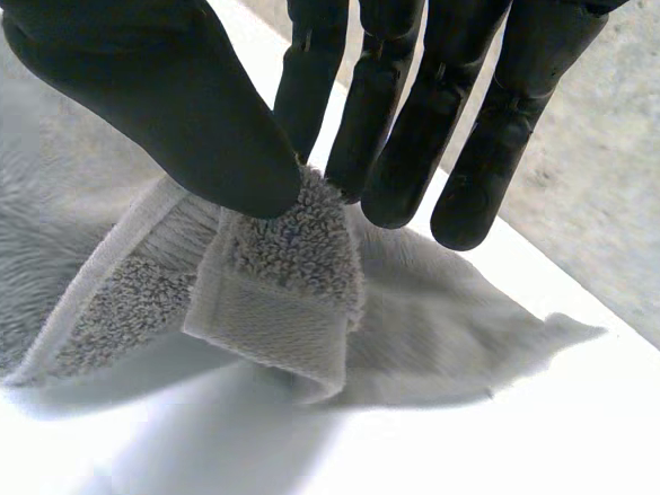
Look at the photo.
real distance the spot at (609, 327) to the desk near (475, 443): 274 mm
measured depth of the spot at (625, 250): 524 mm
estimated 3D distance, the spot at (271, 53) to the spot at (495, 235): 412 mm
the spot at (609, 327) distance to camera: 514 mm
